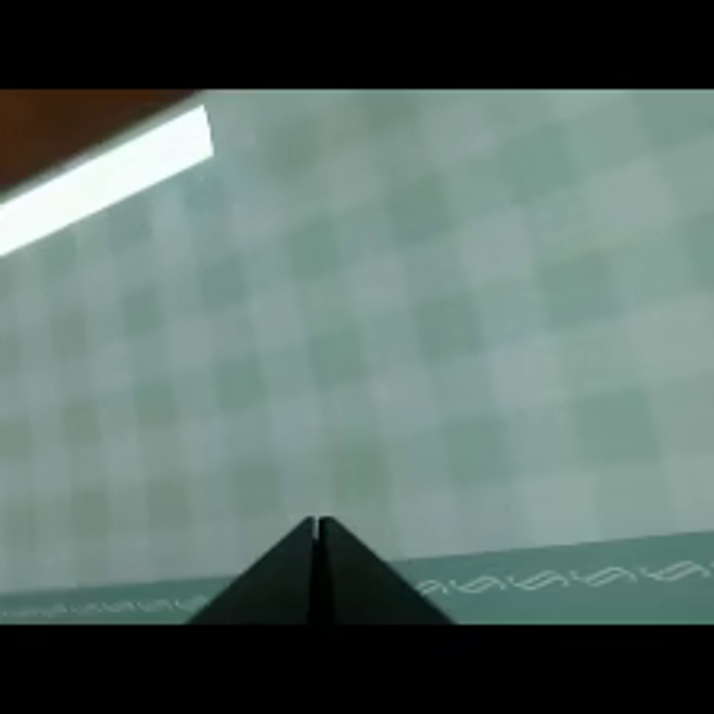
Euclidean distance the point at <160, 132> to the point at <68, 588> (cm) = 36.6
range to the point at <511, 278> (cm) = 43.0
depth to the point at <160, 132> (cm) = 55.8
distance from camera to the point at <562, 329> (cm) = 41.5
